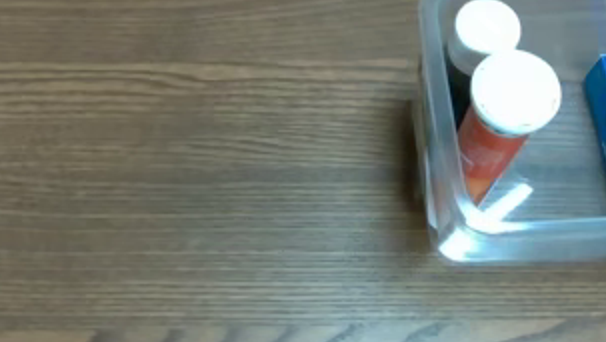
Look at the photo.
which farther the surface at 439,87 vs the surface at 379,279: The surface at 379,279
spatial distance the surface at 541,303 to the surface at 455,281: 50 mm
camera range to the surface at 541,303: 352 mm
